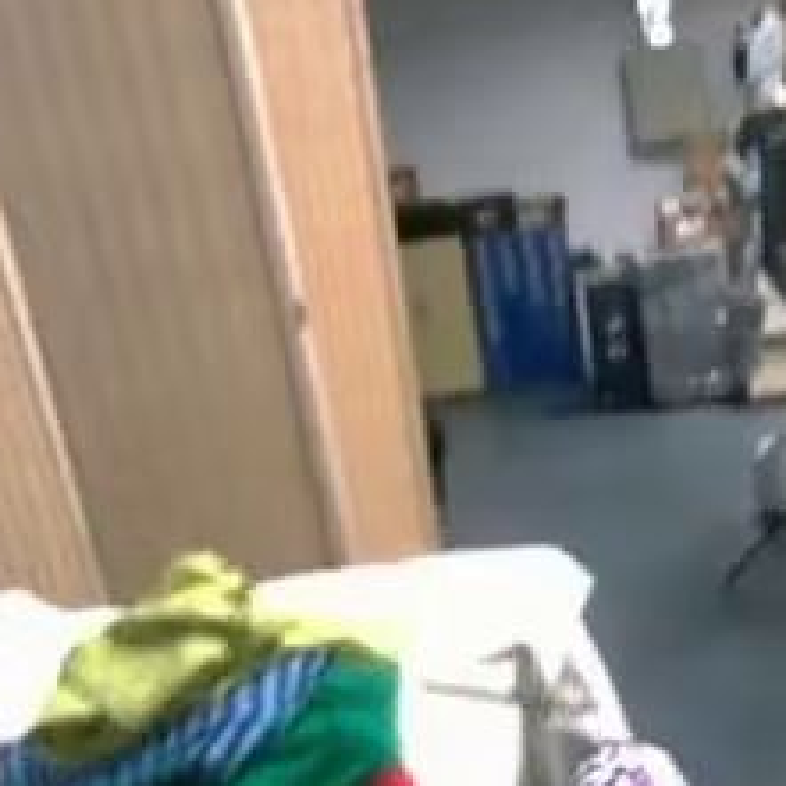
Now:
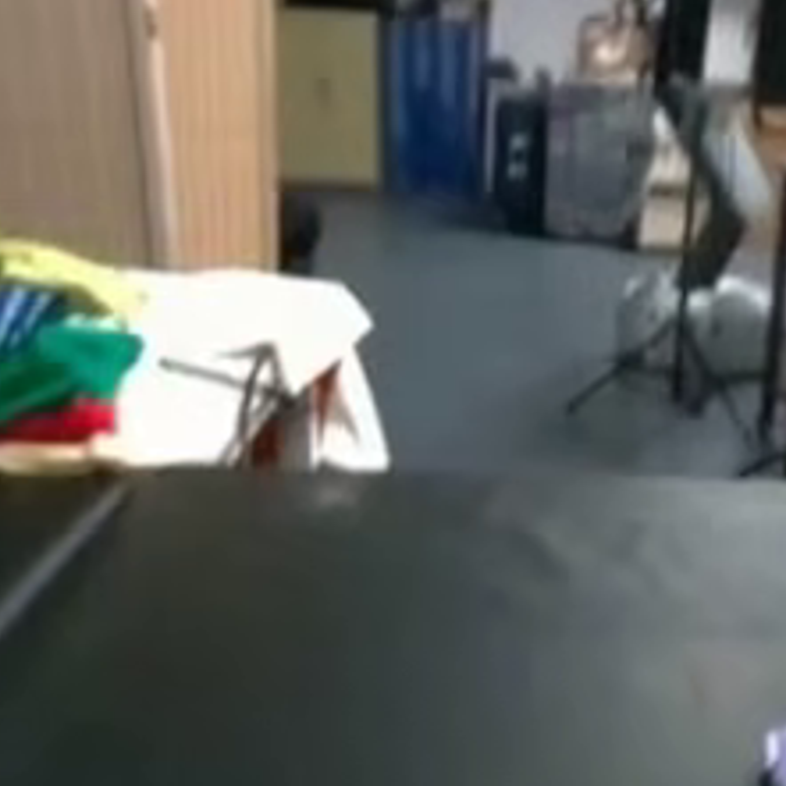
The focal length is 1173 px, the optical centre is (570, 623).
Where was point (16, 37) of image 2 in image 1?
[179, 350]
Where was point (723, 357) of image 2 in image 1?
out of view
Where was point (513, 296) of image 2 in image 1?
[644, 474]
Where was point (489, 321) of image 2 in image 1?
[626, 504]
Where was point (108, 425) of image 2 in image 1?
out of view
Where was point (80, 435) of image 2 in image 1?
out of view
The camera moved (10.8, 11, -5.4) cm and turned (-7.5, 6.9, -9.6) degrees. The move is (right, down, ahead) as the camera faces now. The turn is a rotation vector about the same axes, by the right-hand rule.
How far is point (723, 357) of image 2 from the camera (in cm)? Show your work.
In image 1: out of view, so can't triangulate
Depth ≈ 380.7 cm
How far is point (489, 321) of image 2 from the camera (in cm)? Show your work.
In image 1: (626, 504)
Lens distortion: small
With the camera's turn undone = (626, 504) rotated by (7.5, -6.9, 9.6) degrees = (517, 346)
Shift in x = 517 - 489 = 28 px
Pixels from centre = 517 - 570 = -53 px
Depth = (focal length × move right - pixels from centre × move ahead) / shift = (1173 × 10.8 - (-53) × (-5.4)) / 28 = (12668.4 - 286.2) / 28 = 12382.2 / 28 = 442.2 cm
